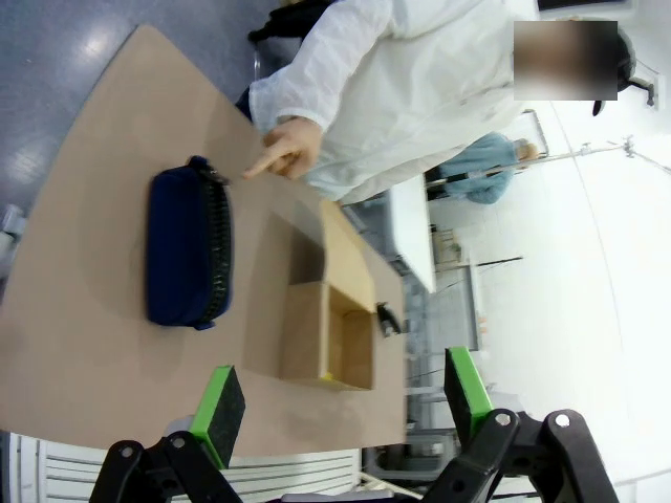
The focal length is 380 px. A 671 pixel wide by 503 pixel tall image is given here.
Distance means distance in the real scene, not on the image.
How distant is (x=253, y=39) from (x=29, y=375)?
8.053ft

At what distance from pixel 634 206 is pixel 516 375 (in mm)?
2545

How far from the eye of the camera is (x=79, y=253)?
1.173 feet

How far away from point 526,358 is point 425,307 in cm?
143.3

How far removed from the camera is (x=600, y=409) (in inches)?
125.28

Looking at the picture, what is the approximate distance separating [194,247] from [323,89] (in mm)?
330

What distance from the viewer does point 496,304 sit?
422.2 cm

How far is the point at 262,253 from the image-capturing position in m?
0.675

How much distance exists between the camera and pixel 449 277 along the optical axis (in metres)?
4.583

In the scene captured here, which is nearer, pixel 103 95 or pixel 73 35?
pixel 103 95

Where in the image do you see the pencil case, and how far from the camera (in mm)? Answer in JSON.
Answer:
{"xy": [188, 249], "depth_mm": 430}

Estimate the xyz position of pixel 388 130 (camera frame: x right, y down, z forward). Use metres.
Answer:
(0.112, -0.277, 0.795)

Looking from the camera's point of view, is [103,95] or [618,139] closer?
[103,95]

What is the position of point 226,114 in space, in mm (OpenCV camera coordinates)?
(-201, -258, 635)

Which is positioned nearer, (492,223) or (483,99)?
(483,99)

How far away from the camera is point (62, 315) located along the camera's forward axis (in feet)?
1.074

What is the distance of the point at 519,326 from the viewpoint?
4.001 metres

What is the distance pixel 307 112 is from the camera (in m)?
0.563
